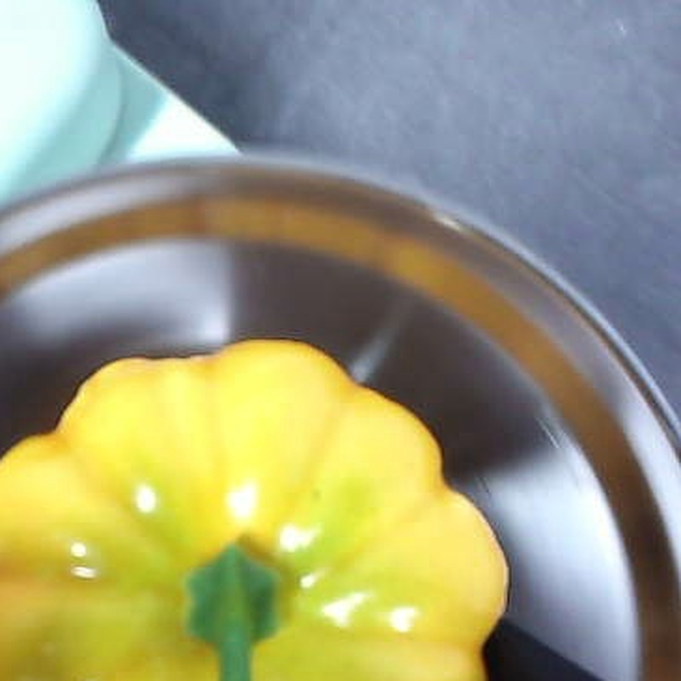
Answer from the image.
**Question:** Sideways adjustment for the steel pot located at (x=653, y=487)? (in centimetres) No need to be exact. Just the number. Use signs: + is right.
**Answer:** 6

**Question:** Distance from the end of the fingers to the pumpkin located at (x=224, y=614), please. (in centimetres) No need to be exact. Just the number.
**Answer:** 2

